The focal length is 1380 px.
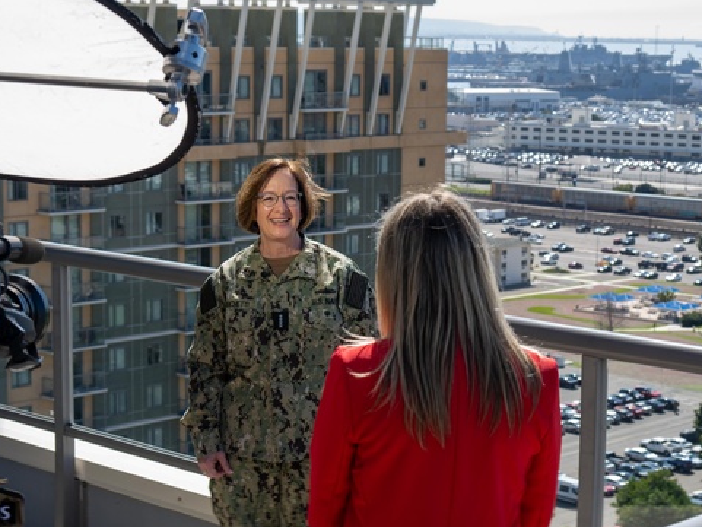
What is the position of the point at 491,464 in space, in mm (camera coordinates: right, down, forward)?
(221, 318, 2171)

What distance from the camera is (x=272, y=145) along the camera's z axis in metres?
34.2

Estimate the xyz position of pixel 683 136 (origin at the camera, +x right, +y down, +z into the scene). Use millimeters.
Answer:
(17642, -6747, 72563)

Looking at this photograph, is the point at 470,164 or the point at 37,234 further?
the point at 470,164

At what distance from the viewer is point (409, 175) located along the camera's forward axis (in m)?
36.4

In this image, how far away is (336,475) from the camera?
2222mm

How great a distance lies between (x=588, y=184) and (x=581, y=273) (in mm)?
24514

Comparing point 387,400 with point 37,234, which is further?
point 37,234

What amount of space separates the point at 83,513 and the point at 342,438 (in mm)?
2826

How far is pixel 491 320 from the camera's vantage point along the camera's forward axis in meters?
2.17

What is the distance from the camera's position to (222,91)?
31798 mm

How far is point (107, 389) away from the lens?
481 centimetres

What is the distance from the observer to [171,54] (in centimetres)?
231

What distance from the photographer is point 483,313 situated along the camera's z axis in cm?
216

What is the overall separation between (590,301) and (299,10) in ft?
44.5

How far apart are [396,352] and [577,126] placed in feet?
238

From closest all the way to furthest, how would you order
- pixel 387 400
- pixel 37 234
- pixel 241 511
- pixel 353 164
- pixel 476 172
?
pixel 387 400, pixel 241 511, pixel 37 234, pixel 353 164, pixel 476 172

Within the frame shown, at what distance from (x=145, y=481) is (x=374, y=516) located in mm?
2398

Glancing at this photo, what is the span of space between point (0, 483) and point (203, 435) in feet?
3.15

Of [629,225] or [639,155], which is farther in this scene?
[639,155]

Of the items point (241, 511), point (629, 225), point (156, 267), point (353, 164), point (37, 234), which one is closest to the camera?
point (241, 511)

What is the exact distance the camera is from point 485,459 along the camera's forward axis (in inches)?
85.4

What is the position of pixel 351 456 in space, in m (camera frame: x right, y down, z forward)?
(0.00, 0.31, 2.22)
